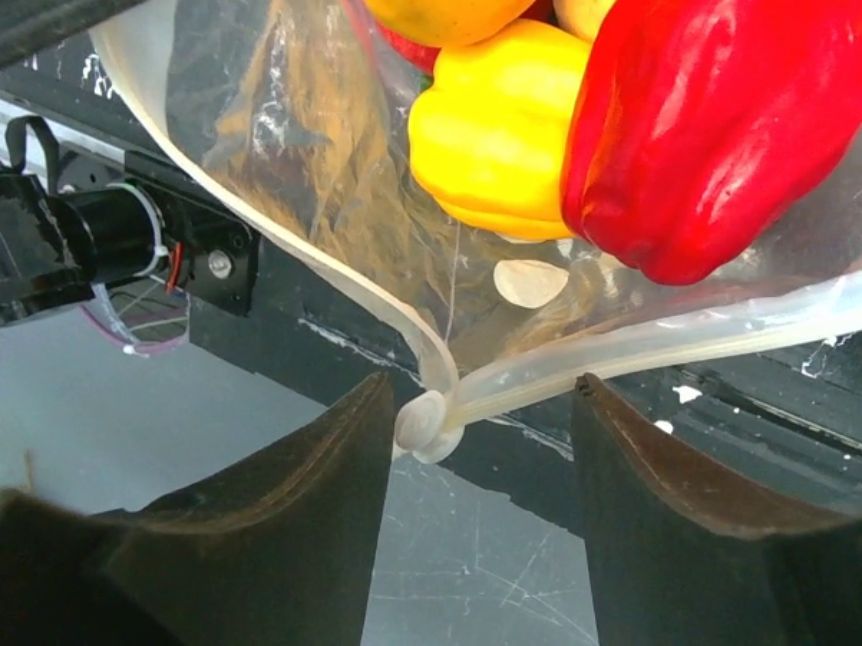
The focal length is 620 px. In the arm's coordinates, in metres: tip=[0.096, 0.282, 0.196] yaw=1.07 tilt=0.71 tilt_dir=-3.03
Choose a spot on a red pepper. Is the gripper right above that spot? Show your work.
Red pepper: at (743, 53)
Where the gripper would land: (461, 377)
Error right in the image ≈ 0.054 m
Error up in the image ≈ 0.074 m
Image right, in the arm's axes = (cos(yaw), sin(yaw)) = (cos(1.07), sin(1.07)) = (0.480, 0.877)
Image up, in the arm's axes = (-sin(yaw), cos(yaw)) = (-0.877, 0.480)
Move = error right * image right + error up * image up = 0.054 * (0.480, 0.877) + 0.074 * (-0.877, 0.480) = (-0.039, 0.083) m
Target = tip + move = (0.096, 0.282) + (-0.039, 0.083) = (0.057, 0.365) m
Distance to move = sqrt((-0.039)^2 + 0.083^2) = 0.092 m
Lined up (within 0.02 m)? 0.092 >= 0.02, so no
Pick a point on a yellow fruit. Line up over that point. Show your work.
Yellow fruit: at (448, 0)
Where the gripper would land: (461, 377)
Error right in the image ≈ -0.027 m
Error up in the image ≈ 0.091 m
Image right, in the arm's axes = (cos(yaw), sin(yaw)) = (cos(1.07), sin(1.07)) = (0.480, 0.877)
Image up, in the arm's axes = (-sin(yaw), cos(yaw)) = (-0.877, 0.480)
Move = error right * image right + error up * image up = -0.027 * (0.480, 0.877) + 0.091 * (-0.877, 0.480) = (-0.093, 0.020) m
Target = tip + move = (0.096, 0.282) + (-0.093, 0.020) = (0.003, 0.302) m
Distance to move = sqrt((-0.093)^2 + 0.020^2) = 0.095 m
Lined up before moving (within 0.02 m)? 0.095 >= 0.02, so no
